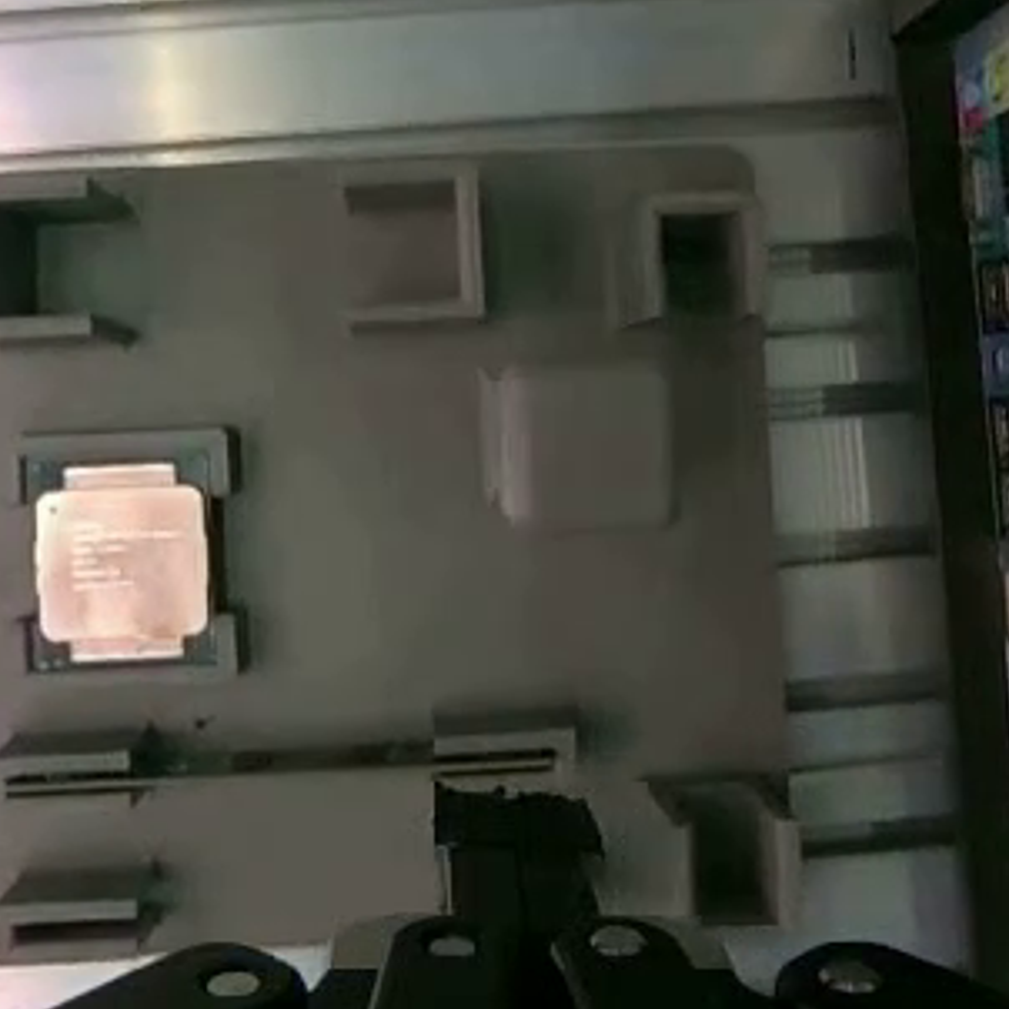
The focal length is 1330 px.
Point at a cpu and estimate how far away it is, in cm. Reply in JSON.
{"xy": [118, 559], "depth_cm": 33.4}
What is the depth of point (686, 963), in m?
0.11
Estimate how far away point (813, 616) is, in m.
0.36
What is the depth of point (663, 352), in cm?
35.5
